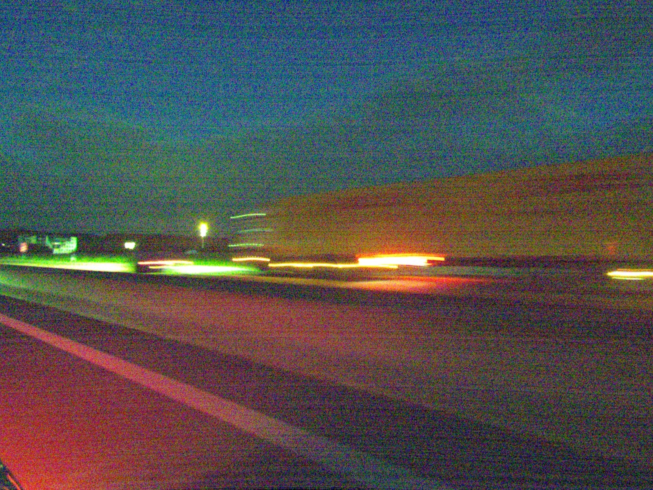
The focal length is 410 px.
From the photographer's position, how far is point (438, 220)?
620 inches

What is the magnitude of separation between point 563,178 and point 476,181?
2.64 m

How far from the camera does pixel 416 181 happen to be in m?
16.3

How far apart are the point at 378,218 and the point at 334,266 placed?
3184mm

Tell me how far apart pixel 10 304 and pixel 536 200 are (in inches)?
635

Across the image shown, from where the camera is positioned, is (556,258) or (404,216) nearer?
(556,258)

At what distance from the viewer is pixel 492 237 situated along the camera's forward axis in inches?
575

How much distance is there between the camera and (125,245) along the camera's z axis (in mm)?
71022

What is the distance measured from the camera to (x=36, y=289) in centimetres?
1094

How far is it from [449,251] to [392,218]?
2.68 metres

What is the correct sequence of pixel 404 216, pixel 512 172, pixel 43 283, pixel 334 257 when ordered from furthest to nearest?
pixel 334 257 > pixel 404 216 > pixel 512 172 > pixel 43 283

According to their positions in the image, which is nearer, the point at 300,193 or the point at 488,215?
the point at 488,215

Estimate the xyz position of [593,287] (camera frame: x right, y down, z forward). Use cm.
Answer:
(808, 125, 1294)

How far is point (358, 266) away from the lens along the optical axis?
18393 mm

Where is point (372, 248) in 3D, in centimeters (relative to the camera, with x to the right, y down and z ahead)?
(196, 16, 1757)

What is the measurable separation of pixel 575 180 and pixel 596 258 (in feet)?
8.06

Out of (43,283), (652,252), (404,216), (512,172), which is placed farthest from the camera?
(404,216)

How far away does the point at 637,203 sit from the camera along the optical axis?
12.2 m

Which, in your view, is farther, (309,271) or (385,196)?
(309,271)

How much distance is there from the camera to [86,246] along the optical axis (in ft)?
252

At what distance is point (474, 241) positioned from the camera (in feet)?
49.1

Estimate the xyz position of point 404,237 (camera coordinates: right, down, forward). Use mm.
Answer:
(3132, -290, 16646)

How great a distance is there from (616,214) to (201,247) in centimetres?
5252
